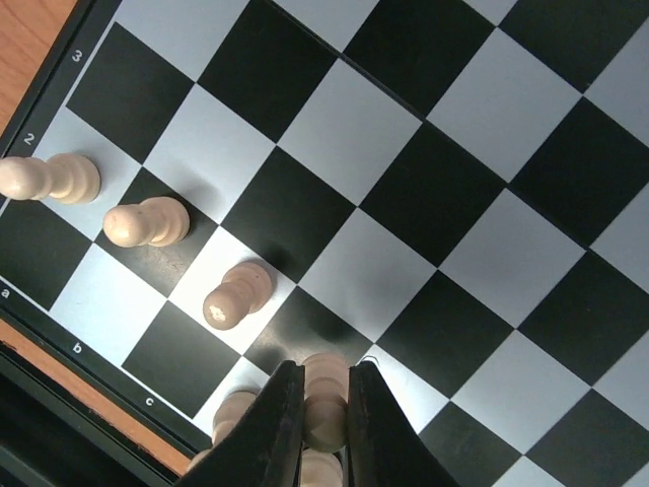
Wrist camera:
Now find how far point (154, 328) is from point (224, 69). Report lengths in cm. about 8.8 cm
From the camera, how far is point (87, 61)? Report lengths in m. about 0.124 m
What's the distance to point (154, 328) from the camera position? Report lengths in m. about 0.136 m
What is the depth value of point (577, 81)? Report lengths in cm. about 11.3 cm
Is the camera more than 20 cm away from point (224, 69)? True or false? false
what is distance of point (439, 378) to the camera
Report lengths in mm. about 129 mm
